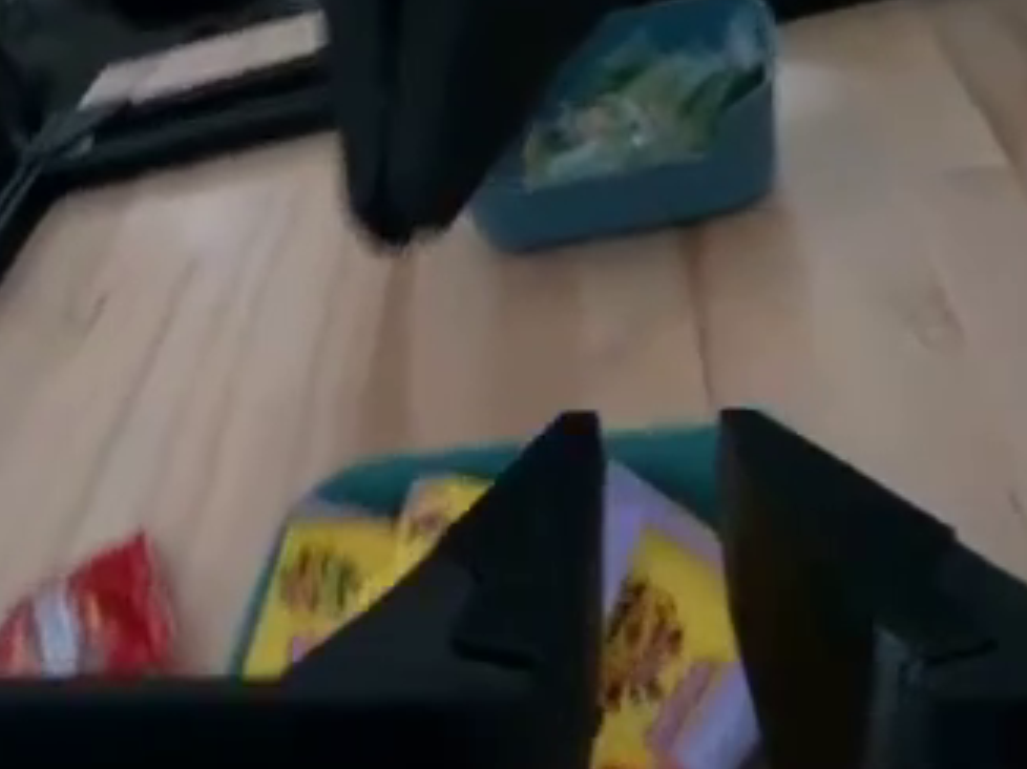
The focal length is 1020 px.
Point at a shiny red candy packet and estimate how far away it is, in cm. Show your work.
Position in the image: (86, 628)
Opposite edges: (14, 605), (168, 605)
Size in pixels = 168 - 14 = 154 px
True size: about 5.3 cm
Distance from the camera = focal length * true size / size in pixels = 1020 * 5.3 / 154 = 35.1 cm
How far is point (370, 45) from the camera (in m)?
0.140
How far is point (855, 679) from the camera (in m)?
0.066
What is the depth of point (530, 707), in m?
0.054
